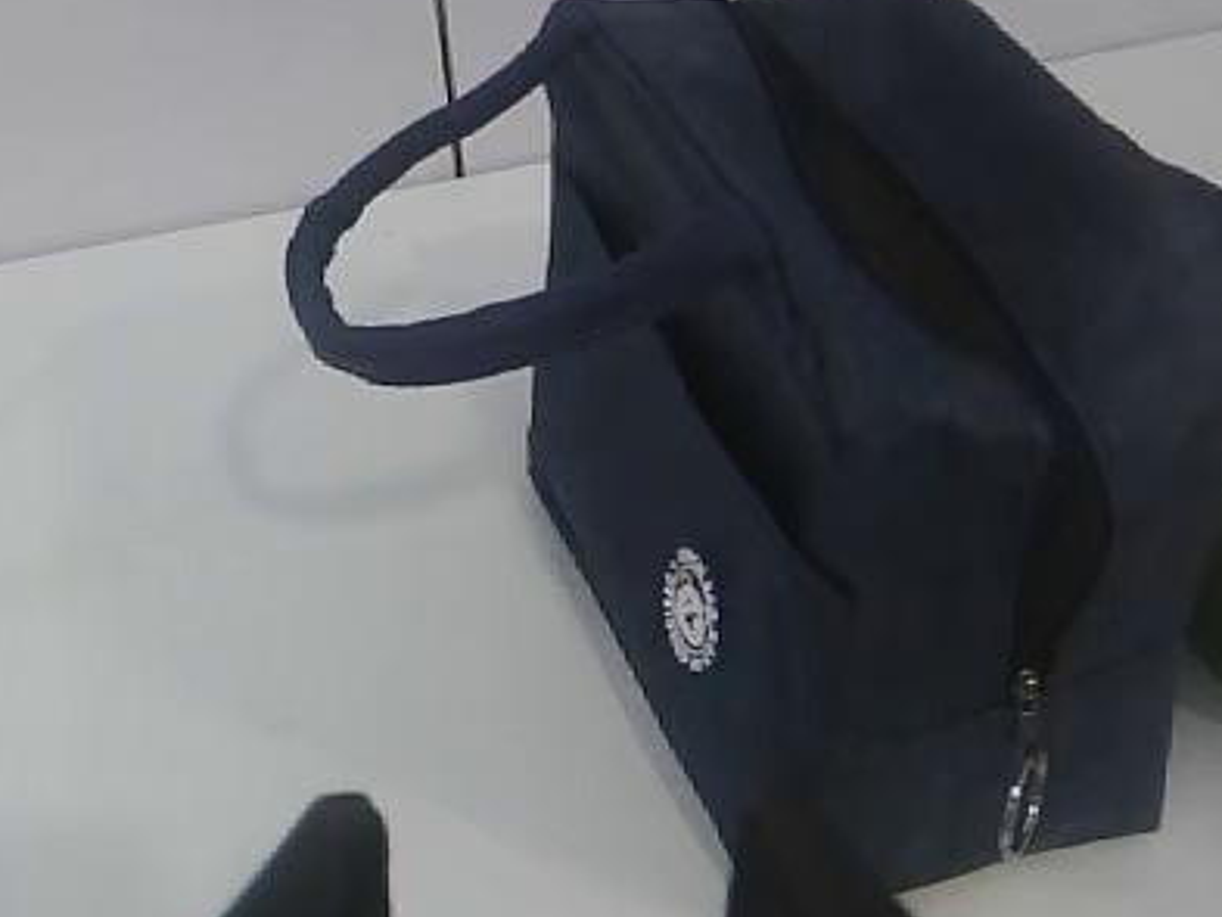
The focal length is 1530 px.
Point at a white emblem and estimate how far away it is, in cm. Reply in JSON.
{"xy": [688, 582], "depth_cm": 42.6}
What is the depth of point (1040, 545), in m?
0.351
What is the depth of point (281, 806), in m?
0.471
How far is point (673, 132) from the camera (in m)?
0.380
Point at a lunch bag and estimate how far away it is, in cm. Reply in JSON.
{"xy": [881, 340], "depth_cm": 34.1}
